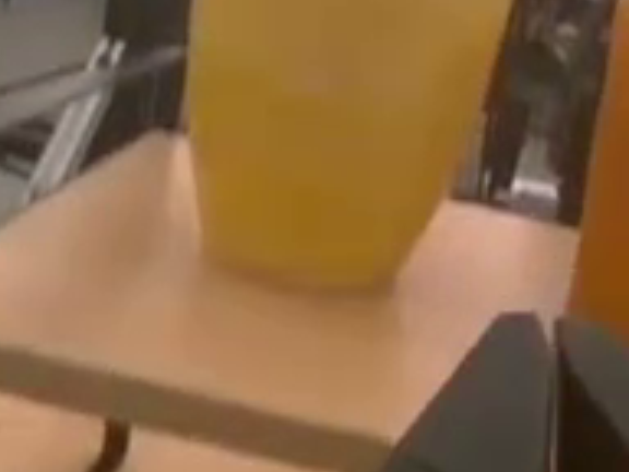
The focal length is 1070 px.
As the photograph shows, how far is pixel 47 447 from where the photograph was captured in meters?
0.469

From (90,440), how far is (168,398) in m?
0.260

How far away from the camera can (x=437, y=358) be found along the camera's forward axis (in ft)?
0.865

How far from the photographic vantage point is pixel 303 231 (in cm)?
29.1

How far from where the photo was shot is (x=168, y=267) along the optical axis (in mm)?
287

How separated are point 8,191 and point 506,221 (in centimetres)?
47.3

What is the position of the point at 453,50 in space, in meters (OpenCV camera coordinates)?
(0.037, -0.049, 0.281)

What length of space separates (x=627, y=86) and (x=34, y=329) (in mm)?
164

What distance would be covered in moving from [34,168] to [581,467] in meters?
0.712

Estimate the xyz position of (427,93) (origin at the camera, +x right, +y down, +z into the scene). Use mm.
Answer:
(31, -38, 282)

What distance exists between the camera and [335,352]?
0.855 feet

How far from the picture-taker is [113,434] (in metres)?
0.487

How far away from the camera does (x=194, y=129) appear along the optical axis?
0.302m

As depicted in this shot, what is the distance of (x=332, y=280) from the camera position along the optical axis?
0.298m

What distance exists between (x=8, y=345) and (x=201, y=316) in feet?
0.155

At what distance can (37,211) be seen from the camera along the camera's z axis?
0.310 metres

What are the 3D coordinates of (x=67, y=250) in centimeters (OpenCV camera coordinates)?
(-6.3, 0.4, 28.4)
